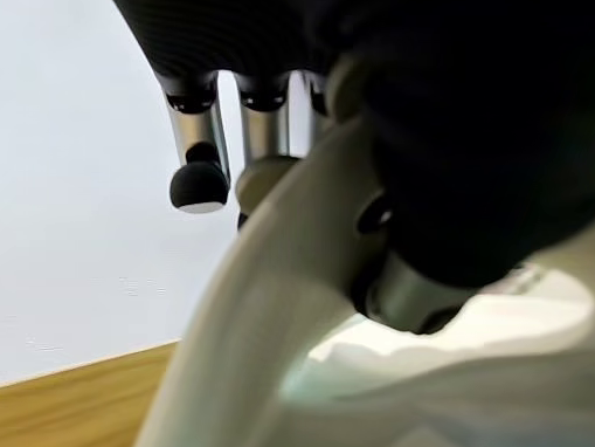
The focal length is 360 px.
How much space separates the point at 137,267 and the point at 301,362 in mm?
101

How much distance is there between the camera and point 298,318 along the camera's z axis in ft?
0.298

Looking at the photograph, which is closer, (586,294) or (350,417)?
(350,417)

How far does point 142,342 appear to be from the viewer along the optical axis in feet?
0.511

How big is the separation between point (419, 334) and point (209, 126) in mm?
96

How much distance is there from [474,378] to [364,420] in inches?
2.23

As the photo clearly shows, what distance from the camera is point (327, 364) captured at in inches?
5.04

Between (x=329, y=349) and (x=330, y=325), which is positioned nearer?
(x=330, y=325)

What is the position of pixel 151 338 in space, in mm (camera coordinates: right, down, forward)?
(-63, 50, 159)

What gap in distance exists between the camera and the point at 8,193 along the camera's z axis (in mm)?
158

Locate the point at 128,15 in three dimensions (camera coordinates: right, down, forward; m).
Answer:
(-0.033, -0.040, 0.075)

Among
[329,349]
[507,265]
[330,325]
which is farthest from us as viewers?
[329,349]

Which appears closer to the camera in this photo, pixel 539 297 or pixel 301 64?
pixel 301 64

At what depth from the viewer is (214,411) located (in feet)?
0.253

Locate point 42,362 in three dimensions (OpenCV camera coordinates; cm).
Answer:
(-9.2, 5.0, 13.4)

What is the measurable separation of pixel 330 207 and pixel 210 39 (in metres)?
0.041

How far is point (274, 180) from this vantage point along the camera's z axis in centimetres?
9.7

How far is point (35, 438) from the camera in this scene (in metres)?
0.077

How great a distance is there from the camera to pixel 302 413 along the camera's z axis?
105 millimetres

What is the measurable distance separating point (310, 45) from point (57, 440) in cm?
9.4

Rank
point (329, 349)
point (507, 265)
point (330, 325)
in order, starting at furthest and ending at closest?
point (329, 349), point (330, 325), point (507, 265)

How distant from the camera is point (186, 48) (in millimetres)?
80

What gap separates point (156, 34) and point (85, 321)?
0.392 feet
